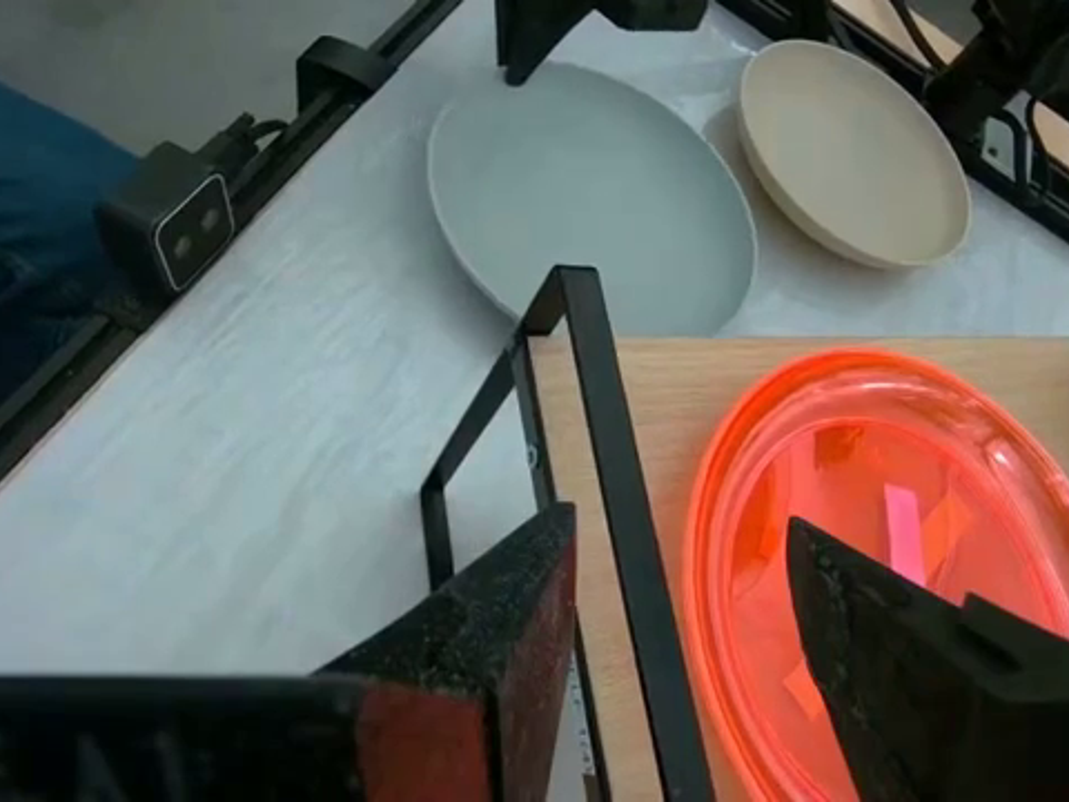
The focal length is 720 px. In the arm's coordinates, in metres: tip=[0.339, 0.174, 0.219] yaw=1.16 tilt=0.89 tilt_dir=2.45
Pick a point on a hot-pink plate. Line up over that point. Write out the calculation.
Hot-pink plate: pixel (900, 546)
Spot straight below the gripper: (453, 687)
Offset right in the picture ≈ 0.107 m
Offset up in the picture ≈ 0.027 m
Picture right, in the arm's axes = (cos(yaw), sin(yaw)) = (cos(1.16), sin(1.16)) = (0.399, 0.917)
Picture up, in the arm's axes = (-sin(yaw), cos(yaw)) = (-0.917, 0.399)
Move = offset right × picture right + offset up × picture up = 0.107 × (0.399, 0.917) + 0.027 × (-0.917, 0.399) = (0.018, 0.109) m
Target = tip + move = (0.339, 0.174) + (0.018, 0.109) = (0.357, 0.283) m
Length of the move = √(0.018² + 0.109²) = 0.110 m
Lined up already (within 0.02 m)? 0.110 ≥ 0.02, so no
